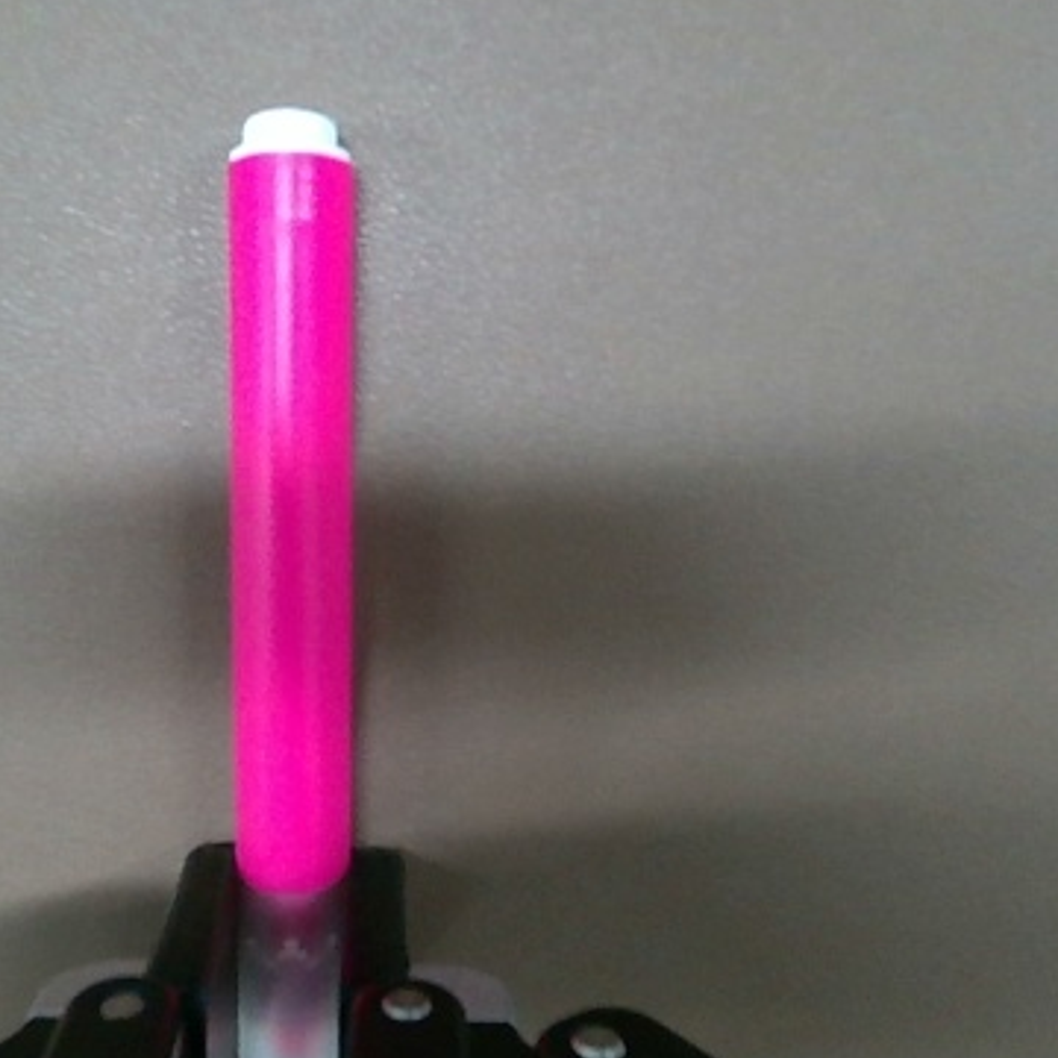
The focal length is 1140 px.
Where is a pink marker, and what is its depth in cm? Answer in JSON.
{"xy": [289, 171], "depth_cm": 12.7}
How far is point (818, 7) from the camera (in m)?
0.139
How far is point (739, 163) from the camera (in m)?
0.141
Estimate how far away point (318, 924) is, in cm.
14.2
